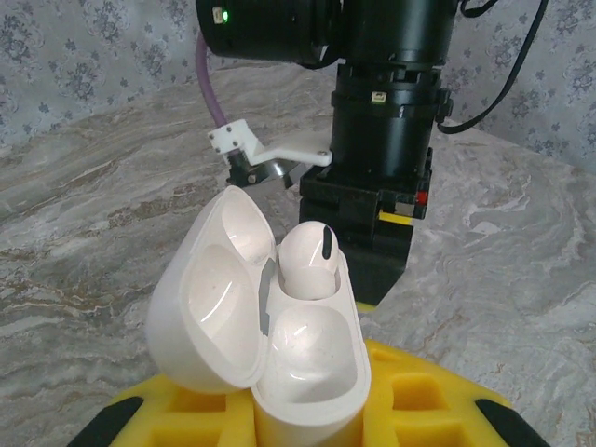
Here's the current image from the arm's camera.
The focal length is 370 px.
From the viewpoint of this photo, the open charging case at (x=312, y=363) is 67 mm away.
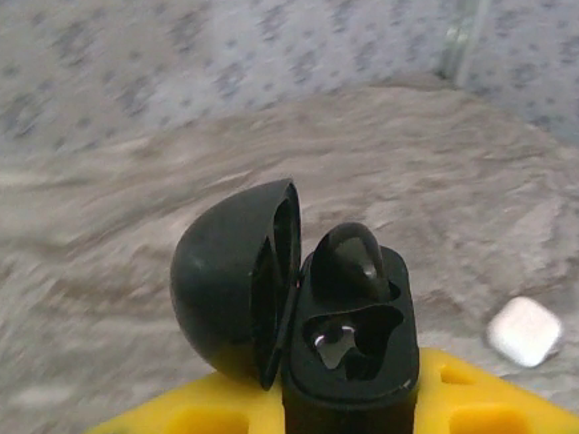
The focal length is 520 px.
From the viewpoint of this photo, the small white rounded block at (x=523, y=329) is 378 mm away.
